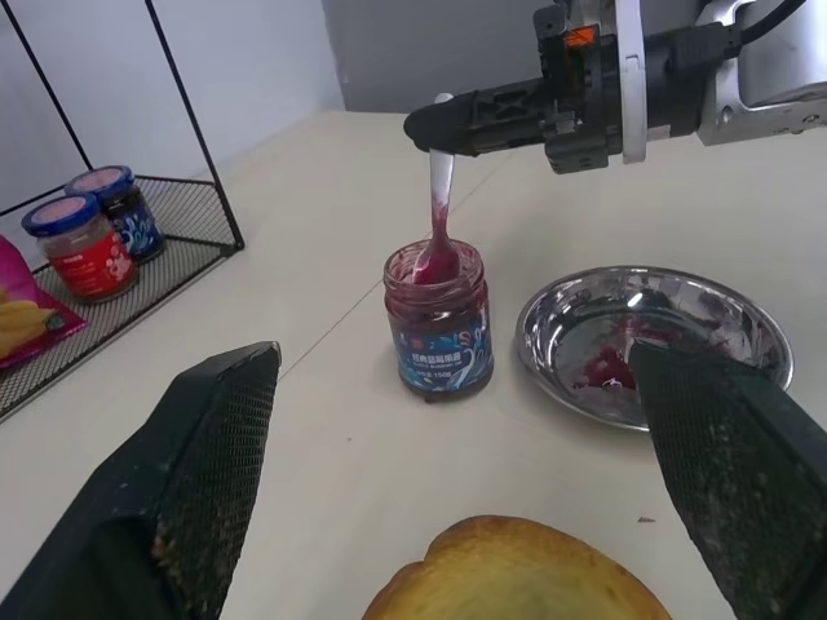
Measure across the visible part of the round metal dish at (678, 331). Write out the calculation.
Real span ≈ 13.0 cm
Edge pixels: (533, 375), (760, 307)
Apparent span = sqrt((760 - 533)^2 + (375 - 307)^2) = 237 px
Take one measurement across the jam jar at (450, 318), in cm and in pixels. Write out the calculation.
Real span ≈ 5.1 cm
Edge pixels: (390, 323), (487, 316)
Apparent span = sqrt((487 - 390)^2 + (323 - 316)^2) = 97 px
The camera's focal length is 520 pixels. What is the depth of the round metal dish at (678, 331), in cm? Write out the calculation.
Depth = focal length * real span / apparent span = 520 * 13.0 / 237 = 28.5 cm
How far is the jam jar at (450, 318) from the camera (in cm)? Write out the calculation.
Depth = focal length * real span / apparent span = 520 * 5.1 / 97 = 27.3 cm
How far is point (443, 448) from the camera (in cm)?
26.7
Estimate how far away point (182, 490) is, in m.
0.062
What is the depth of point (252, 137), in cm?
75.0
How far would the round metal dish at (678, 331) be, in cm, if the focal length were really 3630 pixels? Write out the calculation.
Depth = focal length * real span / apparent span = 3630 * 13.0 / 237 = 199.1 cm
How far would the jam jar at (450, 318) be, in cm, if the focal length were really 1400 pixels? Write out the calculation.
Depth = focal length * real span / apparent span = 1400 * 5.1 / 97 = 73.6 cm
